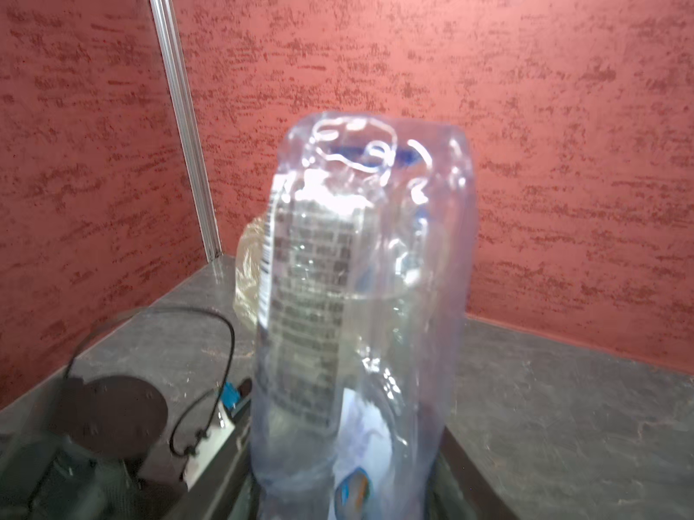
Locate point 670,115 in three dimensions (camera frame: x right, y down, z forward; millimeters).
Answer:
(474, -199, 445)

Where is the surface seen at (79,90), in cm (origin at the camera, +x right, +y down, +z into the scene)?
(-50.3, -29.9, 52.1)

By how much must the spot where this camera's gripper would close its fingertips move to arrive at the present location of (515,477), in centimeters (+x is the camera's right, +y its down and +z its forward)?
(24.0, 23.6, 33.1)

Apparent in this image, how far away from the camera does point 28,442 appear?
148 mm

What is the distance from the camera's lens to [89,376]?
52.3 cm

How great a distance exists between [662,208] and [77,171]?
3.442 ft

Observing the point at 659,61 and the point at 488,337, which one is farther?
the point at 488,337

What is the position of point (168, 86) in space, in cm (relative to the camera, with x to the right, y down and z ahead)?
(-43.5, -39.6, 68.2)

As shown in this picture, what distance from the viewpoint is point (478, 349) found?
0.613 metres

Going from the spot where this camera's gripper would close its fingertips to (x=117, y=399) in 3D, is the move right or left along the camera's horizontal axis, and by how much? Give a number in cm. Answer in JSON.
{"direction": "left", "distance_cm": 14.7}

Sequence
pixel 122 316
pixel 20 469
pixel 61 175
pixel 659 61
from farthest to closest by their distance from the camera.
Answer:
pixel 122 316, pixel 61 175, pixel 659 61, pixel 20 469

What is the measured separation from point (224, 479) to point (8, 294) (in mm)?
704

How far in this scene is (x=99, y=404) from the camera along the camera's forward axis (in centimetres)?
18.0

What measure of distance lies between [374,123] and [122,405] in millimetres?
229

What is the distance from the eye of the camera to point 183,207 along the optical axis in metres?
0.795

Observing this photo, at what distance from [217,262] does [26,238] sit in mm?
404

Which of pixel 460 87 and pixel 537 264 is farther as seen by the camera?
pixel 537 264

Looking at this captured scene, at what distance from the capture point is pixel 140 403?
0.197 metres

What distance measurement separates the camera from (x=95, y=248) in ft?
1.980

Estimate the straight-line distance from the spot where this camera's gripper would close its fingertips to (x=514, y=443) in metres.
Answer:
0.500

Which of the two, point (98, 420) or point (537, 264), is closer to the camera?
point (98, 420)

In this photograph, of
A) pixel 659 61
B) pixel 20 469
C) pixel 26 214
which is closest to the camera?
pixel 20 469

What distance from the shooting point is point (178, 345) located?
59.3cm

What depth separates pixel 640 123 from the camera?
459 millimetres

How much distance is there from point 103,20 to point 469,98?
0.704 m

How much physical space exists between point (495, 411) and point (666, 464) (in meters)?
0.223

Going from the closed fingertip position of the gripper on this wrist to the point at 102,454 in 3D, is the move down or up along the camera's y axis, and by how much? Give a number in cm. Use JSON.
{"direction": "down", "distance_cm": 5.4}
